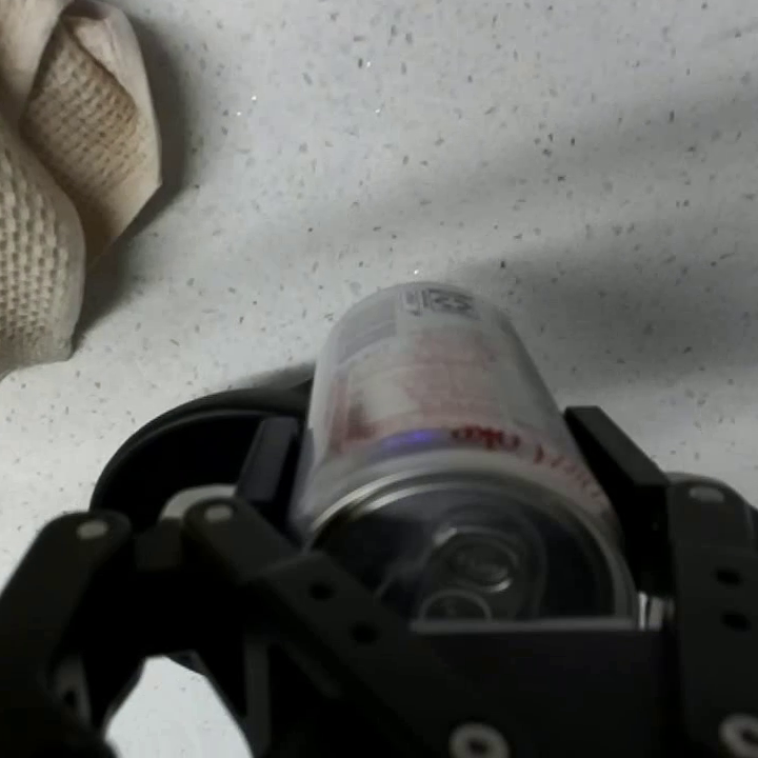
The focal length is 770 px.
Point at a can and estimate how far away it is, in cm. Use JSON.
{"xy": [429, 379], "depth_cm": 14.5}
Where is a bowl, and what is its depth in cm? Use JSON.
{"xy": [171, 452], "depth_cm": 24.2}
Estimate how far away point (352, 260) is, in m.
0.28
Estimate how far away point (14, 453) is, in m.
0.33
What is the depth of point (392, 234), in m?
0.27
